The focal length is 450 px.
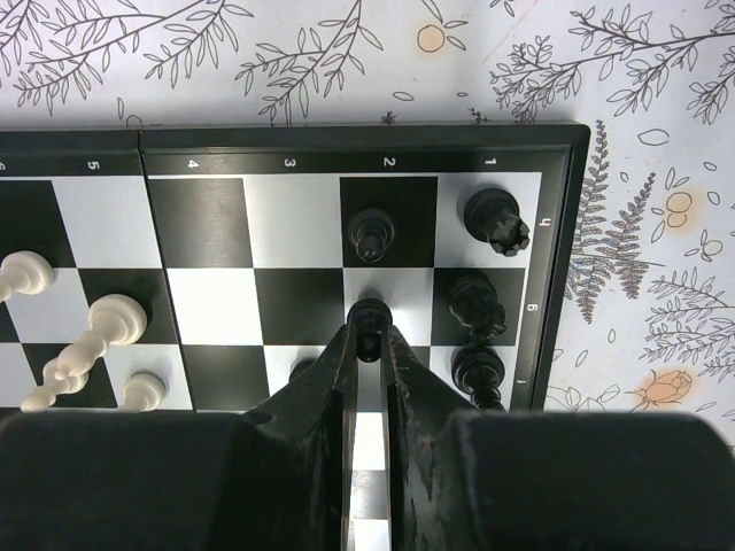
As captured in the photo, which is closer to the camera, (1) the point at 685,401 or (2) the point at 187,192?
(2) the point at 187,192

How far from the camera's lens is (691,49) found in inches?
5.57

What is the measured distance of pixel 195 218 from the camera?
15.2 cm

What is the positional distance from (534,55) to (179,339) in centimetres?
16.1

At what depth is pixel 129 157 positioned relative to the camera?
144 mm

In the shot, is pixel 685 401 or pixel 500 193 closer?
pixel 500 193

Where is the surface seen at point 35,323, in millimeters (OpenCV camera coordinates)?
(-129, 16, 170)

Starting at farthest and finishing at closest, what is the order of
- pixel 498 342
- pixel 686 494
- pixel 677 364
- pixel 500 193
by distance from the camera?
pixel 677 364, pixel 498 342, pixel 500 193, pixel 686 494

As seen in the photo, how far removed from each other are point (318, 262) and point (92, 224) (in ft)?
0.259

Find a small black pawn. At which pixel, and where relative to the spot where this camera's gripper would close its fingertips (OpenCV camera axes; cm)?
(368,312), offset (0.0, -0.8, 0.6)

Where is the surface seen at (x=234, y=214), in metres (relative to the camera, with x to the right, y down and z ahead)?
(-0.046, -0.022, 0.151)

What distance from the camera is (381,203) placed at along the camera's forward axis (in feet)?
0.485

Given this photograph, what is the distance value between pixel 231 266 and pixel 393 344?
70mm

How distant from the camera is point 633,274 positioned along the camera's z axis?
0.173 metres

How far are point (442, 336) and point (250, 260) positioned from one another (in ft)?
0.245

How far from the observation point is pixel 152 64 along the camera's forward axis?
0.148 m

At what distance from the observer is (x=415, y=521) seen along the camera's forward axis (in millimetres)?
64

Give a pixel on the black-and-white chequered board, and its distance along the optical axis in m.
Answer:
(343, 139), 0.140 m

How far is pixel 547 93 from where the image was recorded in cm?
14.8
